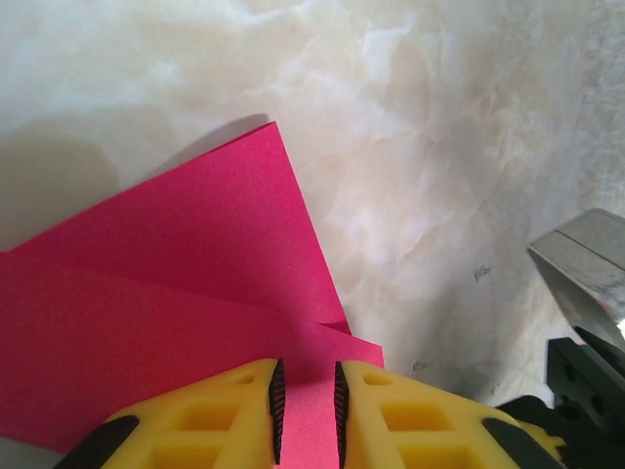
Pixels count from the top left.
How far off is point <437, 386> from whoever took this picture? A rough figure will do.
0.15 meters

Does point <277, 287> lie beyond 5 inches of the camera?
no

